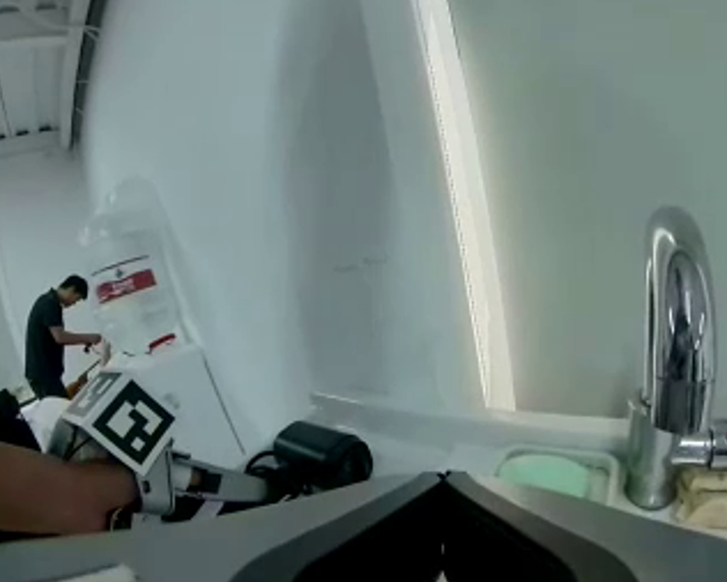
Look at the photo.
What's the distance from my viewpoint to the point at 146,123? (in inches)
42 inches
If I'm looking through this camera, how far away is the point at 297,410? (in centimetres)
74 centimetres
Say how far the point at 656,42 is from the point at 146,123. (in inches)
52 inches
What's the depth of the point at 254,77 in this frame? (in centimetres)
56 centimetres
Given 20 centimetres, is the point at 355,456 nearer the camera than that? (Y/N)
N
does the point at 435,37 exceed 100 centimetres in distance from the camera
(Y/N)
N
